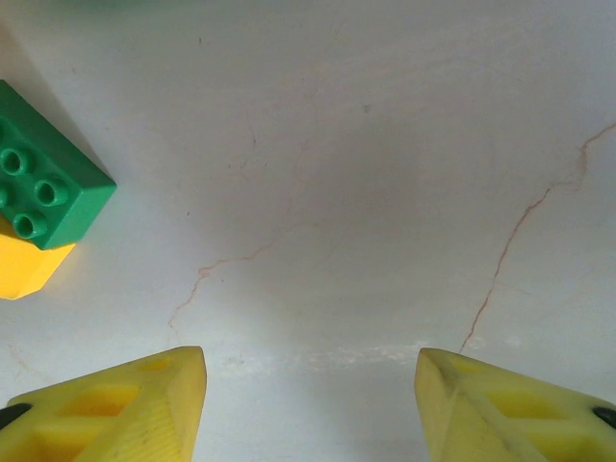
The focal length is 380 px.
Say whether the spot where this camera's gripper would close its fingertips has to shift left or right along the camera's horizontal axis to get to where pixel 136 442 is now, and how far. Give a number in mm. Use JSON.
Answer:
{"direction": "left", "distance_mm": 28}

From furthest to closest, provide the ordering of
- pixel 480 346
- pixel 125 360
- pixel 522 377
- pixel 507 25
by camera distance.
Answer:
pixel 125 360
pixel 480 346
pixel 507 25
pixel 522 377

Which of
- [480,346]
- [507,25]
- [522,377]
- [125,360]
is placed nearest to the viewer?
[522,377]

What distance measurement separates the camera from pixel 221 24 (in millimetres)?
131

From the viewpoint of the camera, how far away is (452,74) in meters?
0.122

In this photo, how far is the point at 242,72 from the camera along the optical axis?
0.437 ft

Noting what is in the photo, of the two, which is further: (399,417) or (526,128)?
(399,417)

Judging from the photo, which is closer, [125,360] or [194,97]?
[194,97]

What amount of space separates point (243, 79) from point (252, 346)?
10.3cm

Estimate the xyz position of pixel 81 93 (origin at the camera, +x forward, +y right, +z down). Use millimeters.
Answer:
(145, -87, -53)

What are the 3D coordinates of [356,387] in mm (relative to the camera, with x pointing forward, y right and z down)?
(150, 20, 62)

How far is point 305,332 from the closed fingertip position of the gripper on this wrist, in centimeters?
5.5

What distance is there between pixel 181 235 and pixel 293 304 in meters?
0.052

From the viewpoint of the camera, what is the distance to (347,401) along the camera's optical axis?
0.152m

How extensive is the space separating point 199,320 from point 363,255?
0.238 ft

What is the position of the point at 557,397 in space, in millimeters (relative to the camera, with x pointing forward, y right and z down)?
(67, 45, 30)

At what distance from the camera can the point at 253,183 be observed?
0.461 feet

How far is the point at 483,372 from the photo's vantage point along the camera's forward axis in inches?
3.03

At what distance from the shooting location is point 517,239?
0.128m

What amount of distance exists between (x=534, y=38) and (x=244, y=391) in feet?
0.543

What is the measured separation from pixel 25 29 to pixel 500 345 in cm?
21.4

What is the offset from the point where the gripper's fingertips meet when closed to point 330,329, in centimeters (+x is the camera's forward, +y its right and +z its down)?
(5.3, 0.8, 0.5)

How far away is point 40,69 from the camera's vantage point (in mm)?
146

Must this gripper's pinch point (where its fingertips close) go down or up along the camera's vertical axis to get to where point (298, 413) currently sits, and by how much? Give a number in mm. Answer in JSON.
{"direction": "down", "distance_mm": 42}

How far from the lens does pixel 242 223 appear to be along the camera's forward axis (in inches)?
5.68

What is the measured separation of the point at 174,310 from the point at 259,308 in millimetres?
37

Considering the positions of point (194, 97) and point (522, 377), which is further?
point (194, 97)
